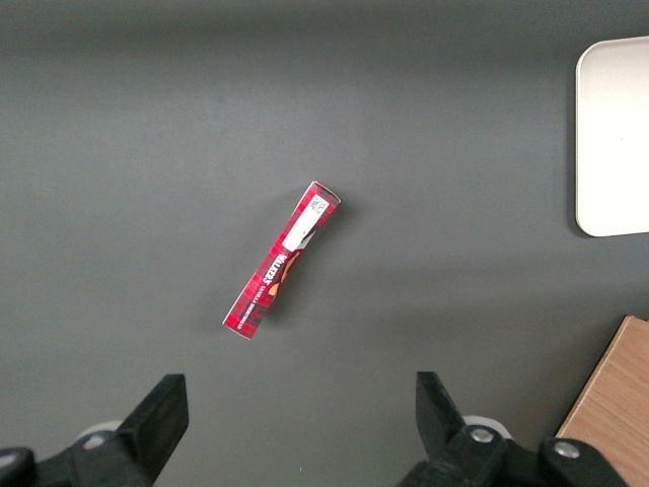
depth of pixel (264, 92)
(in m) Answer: Depth: 0.527 metres.
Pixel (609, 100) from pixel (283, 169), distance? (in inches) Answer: Straight line: 17.9 inches.
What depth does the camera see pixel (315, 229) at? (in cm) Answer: 49.1 centimetres, roughly.
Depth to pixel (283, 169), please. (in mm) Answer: It's 543 millimetres away.
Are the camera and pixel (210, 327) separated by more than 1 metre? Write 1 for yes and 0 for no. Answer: 0
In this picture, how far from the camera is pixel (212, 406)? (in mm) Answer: 604 millimetres.
